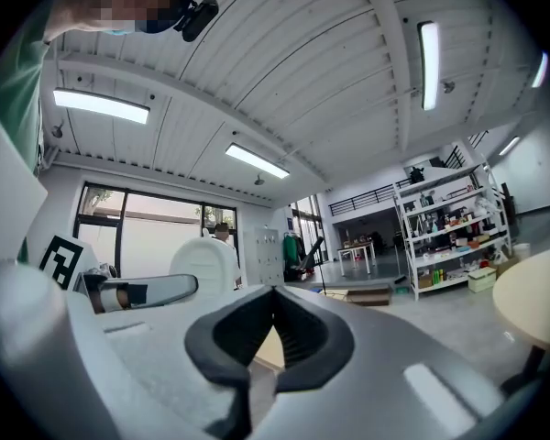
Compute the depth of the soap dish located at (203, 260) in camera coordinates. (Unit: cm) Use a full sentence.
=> The soap dish located at (203, 260) is at a depth of 17.4 cm.
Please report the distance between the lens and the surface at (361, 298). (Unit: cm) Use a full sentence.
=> The depth of the surface at (361, 298) is 209.8 cm.
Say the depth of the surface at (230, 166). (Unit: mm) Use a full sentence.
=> The surface at (230, 166) has a depth from the camera of 2468 mm.
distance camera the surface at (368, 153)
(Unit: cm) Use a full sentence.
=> The surface at (368, 153) has a depth from the camera of 243.6 cm.
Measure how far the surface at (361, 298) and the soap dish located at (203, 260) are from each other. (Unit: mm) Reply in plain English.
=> Straight-line distance, the surface at (361, 298) to the soap dish located at (203, 260): 2920 mm.
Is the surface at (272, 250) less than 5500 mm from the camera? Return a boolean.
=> true
